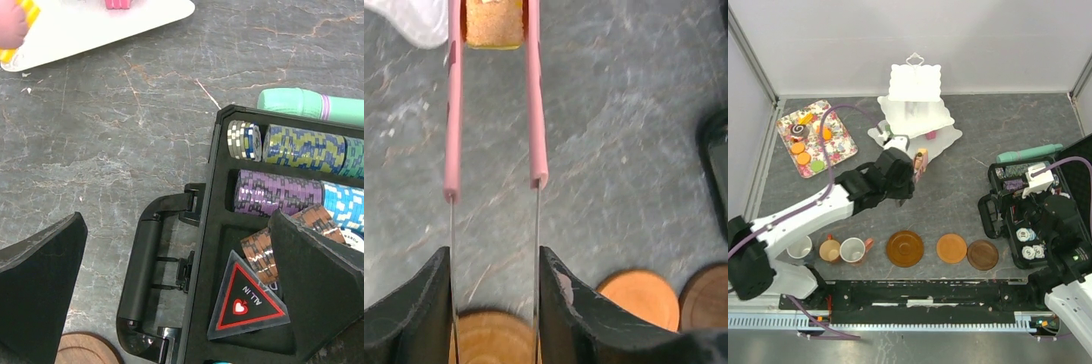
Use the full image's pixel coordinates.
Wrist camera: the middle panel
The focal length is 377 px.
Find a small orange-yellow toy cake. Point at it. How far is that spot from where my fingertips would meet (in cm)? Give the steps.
Where the fingertips would meet: at (495, 257), depth ≈ 14.9 cm
Small orange-yellow toy cake: at (494, 22), depth ≈ 15.7 cm
Ahead = object depth - fingertip depth = 15.7 - 14.9 = 0.8 cm
Right of the fingertips ≈ 0.0 cm
Down from the fingertips ≈ -9.7 cm
Distance = √(ahead² + right² + down²) = √(0.8² + 0.0² + (-9.7)²) = 9.7 cm
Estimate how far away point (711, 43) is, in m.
0.319
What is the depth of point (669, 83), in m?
0.314
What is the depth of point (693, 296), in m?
0.334
